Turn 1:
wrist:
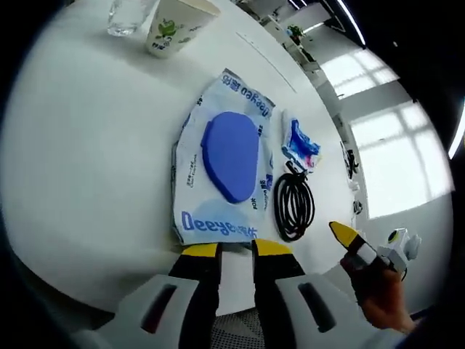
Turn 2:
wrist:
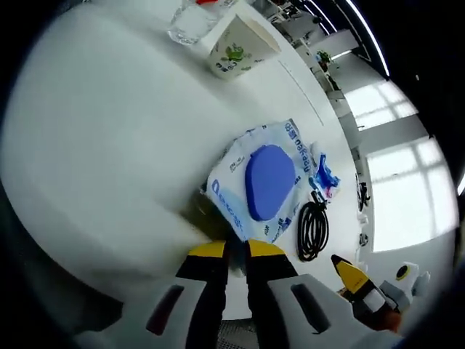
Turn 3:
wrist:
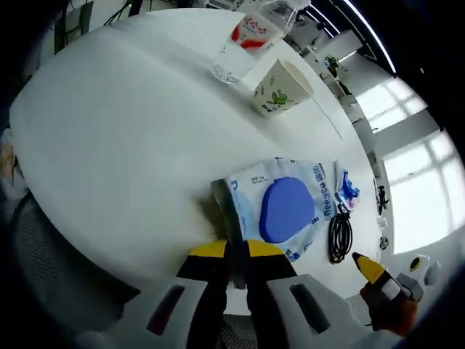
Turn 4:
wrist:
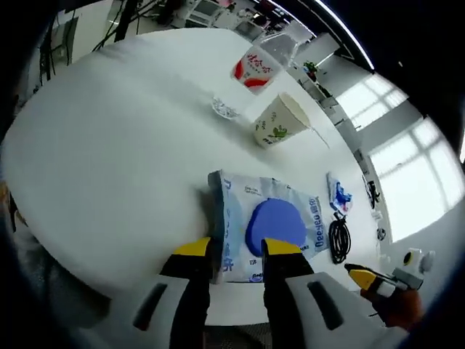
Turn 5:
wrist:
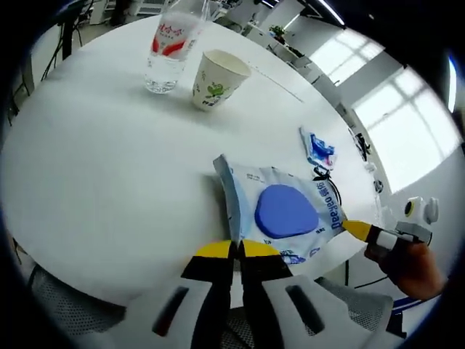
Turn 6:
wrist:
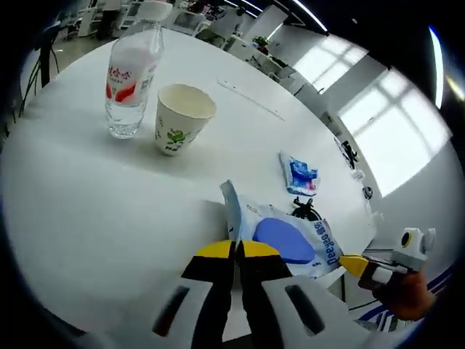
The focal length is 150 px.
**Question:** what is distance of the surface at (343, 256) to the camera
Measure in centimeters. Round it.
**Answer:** Roughly 17 cm

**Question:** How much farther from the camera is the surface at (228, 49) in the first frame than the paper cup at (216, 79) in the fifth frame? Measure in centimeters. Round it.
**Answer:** 8 cm

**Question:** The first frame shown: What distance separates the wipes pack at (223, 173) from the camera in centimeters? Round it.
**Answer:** Roughly 15 cm

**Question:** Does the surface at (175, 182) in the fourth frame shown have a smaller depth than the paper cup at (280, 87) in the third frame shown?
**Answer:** Yes

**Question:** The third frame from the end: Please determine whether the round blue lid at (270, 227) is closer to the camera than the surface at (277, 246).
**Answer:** No

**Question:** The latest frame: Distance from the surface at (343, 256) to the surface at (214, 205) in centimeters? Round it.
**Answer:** Roughly 22 cm

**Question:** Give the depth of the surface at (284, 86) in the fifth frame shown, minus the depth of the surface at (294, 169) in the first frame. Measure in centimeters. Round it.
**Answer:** 23 cm

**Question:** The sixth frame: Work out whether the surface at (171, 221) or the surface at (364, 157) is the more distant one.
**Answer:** The surface at (364, 157)

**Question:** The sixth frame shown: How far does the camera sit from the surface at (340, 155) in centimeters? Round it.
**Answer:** Roughly 104 cm

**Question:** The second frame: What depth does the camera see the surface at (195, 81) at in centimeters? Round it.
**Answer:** Roughly 15 cm

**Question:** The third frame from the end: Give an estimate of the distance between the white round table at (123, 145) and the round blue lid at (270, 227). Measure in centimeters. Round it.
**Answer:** Roughly 18 cm

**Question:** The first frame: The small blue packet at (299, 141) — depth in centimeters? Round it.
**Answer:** Roughly 30 cm

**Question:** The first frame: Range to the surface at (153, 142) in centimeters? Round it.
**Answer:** Roughly 12 cm

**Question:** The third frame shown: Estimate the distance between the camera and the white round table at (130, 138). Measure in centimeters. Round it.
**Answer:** Roughly 11 cm

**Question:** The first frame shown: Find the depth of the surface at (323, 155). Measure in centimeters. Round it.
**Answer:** Roughly 49 cm

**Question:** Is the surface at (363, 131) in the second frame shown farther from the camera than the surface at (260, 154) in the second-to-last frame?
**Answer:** Yes

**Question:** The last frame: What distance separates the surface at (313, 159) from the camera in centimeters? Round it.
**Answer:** Roughly 53 cm

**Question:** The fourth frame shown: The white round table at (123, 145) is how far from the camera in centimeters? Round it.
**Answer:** Roughly 12 cm

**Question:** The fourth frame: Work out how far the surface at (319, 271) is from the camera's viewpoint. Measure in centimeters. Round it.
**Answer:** Roughly 21 cm

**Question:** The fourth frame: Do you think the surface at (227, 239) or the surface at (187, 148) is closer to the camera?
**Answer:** The surface at (227, 239)

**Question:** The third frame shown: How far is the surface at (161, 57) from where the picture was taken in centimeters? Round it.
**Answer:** Roughly 15 cm

